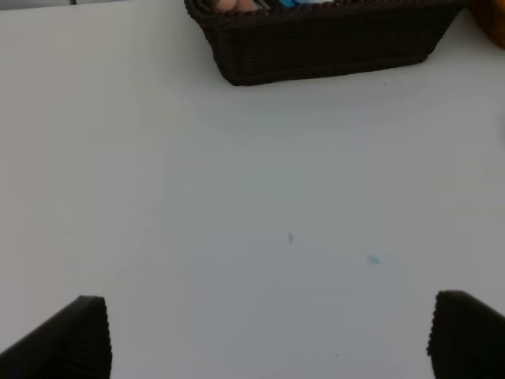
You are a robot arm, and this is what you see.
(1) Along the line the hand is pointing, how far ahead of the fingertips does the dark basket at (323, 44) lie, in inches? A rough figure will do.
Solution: 14
